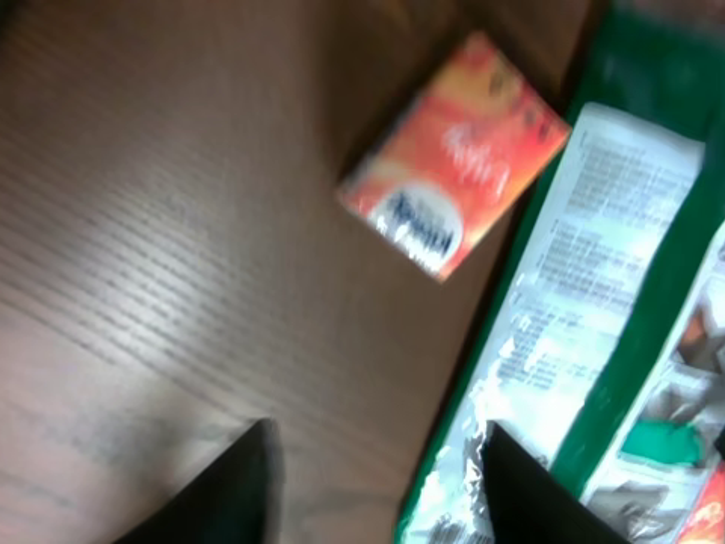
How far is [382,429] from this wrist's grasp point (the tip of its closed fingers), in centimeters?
15.2

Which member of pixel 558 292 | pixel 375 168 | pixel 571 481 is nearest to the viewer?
pixel 375 168

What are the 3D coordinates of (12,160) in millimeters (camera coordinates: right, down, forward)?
(-129, -41, 181)

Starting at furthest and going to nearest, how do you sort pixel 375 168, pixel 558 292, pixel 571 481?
1. pixel 571 481
2. pixel 558 292
3. pixel 375 168

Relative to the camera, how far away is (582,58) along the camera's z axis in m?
0.202

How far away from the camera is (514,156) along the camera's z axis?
181 millimetres

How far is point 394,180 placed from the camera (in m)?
0.179

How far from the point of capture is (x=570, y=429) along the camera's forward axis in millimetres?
217

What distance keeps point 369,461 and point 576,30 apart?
0.217 m

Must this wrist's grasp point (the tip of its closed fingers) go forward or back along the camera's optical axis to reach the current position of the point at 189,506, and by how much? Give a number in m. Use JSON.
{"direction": "back", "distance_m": 0.033}

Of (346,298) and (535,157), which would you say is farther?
(346,298)

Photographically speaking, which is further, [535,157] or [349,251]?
[349,251]

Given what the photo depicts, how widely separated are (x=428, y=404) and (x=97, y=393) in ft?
0.493

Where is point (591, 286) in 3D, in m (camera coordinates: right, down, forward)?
(0.095, 0.006, 0.202)

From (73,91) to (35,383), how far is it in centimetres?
12.1

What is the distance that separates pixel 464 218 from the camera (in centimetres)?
18.6

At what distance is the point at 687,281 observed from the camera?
0.200m

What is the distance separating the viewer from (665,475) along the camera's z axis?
0.223 m

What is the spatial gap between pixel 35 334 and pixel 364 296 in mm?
137

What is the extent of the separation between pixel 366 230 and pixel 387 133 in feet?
0.148

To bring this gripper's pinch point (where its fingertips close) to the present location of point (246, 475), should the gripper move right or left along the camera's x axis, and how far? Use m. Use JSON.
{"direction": "left", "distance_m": 0.019}

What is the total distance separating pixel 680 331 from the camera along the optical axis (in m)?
0.204

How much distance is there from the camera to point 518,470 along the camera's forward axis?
0.233 feet

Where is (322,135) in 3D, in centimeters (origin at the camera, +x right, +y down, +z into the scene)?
(-1.6, -5.4, 19.5)

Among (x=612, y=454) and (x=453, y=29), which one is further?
(x=612, y=454)

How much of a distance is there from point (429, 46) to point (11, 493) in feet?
0.870

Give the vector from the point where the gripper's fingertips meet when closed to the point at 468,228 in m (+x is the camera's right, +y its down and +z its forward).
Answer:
(0.040, -0.050, 0.092)
